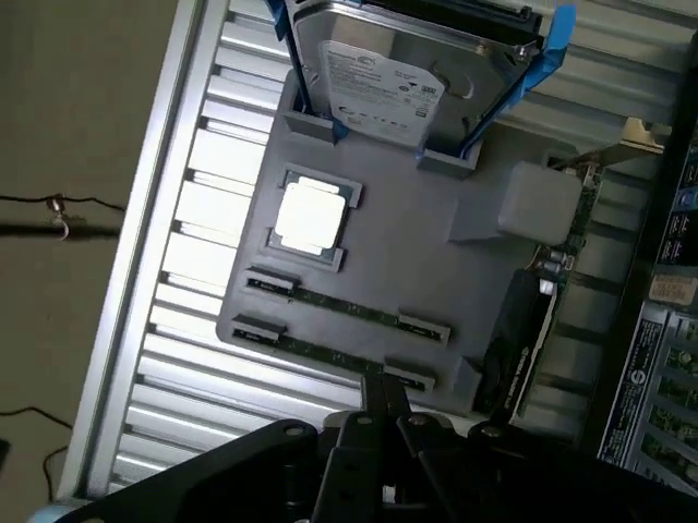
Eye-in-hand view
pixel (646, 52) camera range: 30.7 centimeters
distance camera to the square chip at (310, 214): 29.6 centimeters
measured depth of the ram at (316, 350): 30.8 centimeters
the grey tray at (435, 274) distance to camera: 31.0 centimeters
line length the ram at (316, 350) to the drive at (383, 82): 18.4 centimeters
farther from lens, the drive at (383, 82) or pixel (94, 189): pixel (94, 189)
